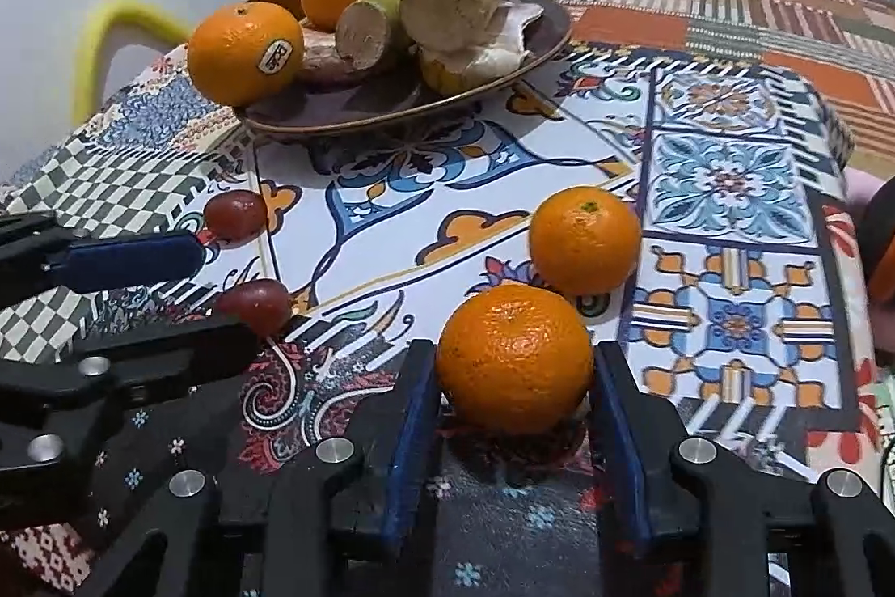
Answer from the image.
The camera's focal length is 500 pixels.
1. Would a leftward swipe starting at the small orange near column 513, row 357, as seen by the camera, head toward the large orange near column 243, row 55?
Yes
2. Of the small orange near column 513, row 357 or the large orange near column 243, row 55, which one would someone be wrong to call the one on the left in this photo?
The small orange
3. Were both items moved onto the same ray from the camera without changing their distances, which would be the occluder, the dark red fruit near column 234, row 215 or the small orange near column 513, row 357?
The small orange
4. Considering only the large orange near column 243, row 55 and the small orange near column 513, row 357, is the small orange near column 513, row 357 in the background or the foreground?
The foreground
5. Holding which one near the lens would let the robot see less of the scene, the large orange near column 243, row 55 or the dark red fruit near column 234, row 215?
The large orange
